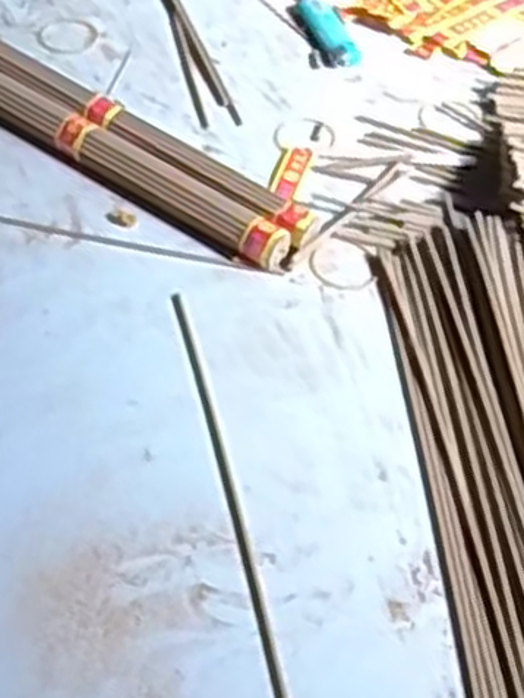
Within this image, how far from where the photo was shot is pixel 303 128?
2.428 feet

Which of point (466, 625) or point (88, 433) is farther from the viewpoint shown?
point (88, 433)

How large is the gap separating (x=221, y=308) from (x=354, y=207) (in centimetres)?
12.8

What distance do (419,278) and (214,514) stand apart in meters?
0.213

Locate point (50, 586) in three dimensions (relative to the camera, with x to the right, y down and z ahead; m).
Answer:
(-0.103, 0.116, 0.492)

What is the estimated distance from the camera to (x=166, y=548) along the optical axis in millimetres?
515

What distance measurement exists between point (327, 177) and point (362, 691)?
0.358m

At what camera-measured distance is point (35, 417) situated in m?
0.557

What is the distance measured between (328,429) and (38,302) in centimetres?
19.0

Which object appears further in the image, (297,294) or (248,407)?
(297,294)

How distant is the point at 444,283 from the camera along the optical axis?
64.5cm

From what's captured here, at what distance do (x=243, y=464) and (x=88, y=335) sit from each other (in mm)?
125

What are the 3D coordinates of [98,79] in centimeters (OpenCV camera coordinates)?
(-11.8, -19.2, 75.5)

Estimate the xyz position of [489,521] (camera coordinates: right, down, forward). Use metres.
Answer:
(0.117, 0.090, 0.540)

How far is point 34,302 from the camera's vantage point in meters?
0.617

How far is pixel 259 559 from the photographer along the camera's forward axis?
0.514 metres

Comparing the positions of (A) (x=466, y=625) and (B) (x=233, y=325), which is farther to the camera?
(B) (x=233, y=325)

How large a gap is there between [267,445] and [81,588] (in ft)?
0.430

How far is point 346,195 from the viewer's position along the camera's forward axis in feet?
2.297

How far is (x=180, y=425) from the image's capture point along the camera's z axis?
22.18 inches

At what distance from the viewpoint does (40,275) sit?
63.1 cm

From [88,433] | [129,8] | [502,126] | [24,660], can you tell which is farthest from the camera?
[129,8]

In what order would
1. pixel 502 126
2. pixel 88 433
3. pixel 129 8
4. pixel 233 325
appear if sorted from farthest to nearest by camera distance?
pixel 129 8
pixel 502 126
pixel 233 325
pixel 88 433
